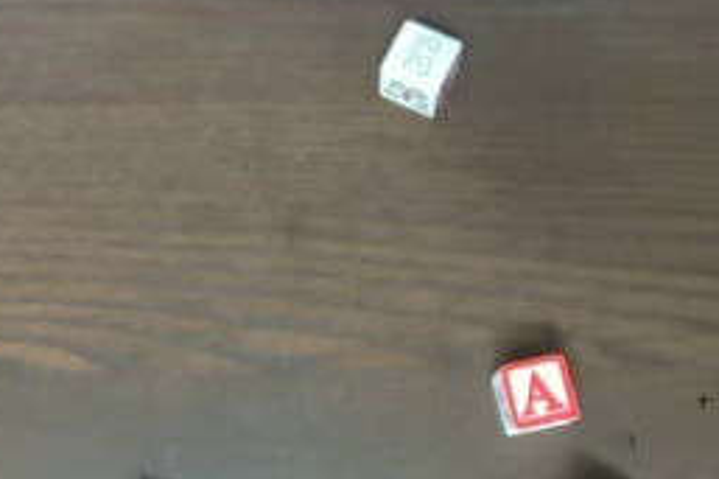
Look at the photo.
Not the length, the width: how wide is the cube at pixel column 418, row 68?
[A] 3.2cm
[B] 5.2cm
Answer: A
So how far away from us is the cube at pixel column 418, row 68 in this picture?
[A] 43.5cm
[B] 73.6cm
Answer: A
